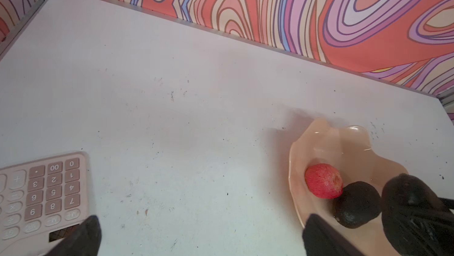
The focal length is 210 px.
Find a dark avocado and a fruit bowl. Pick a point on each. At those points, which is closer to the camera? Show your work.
Dark avocado: at (356, 206), depth ≈ 32.8 cm
Fruit bowl: at (340, 147), depth ≈ 40.6 cm
Depths: 32.8 < 40.6
Answer: dark avocado
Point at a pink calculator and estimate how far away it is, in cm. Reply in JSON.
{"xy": [33, 206], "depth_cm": 25.9}
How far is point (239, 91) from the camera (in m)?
0.458
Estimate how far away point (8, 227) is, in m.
0.244
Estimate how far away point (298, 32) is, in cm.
54.9
